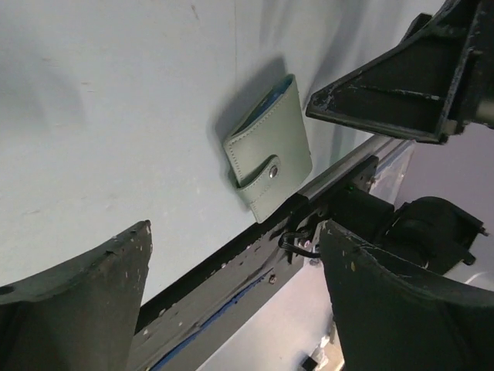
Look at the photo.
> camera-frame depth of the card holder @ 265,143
24.4 cm.
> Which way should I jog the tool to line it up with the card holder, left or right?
Right.
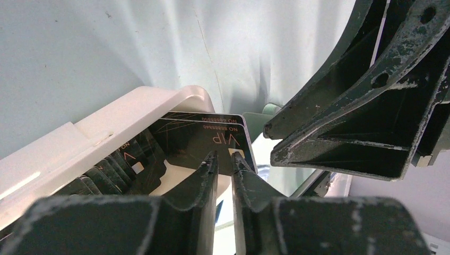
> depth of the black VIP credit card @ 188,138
16.5 cm.
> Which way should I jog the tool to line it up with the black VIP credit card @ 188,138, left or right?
Left.
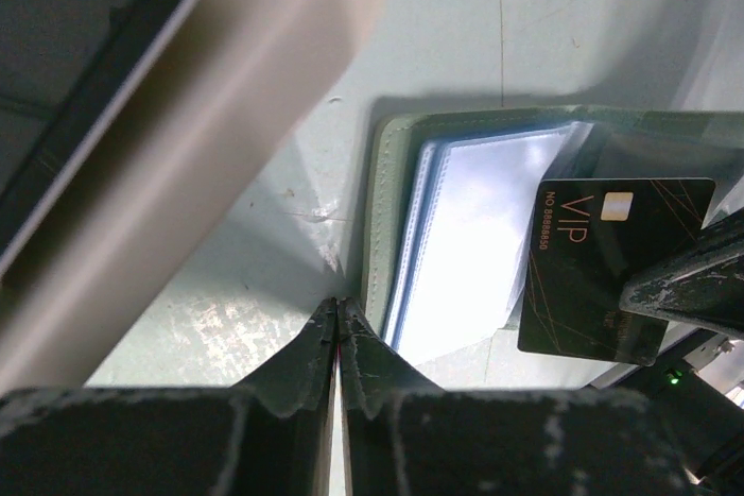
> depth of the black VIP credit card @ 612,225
16.1 cm.
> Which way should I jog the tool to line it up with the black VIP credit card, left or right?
Right.
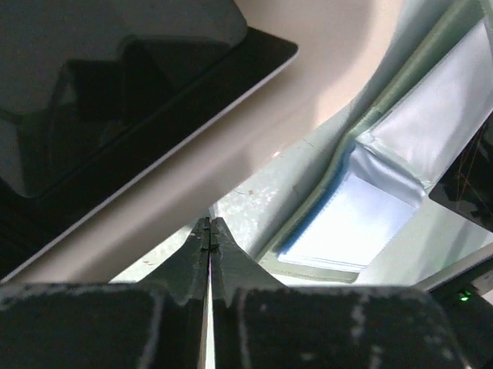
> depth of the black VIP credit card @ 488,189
19.4 cm.
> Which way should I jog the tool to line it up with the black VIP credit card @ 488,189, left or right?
Right.
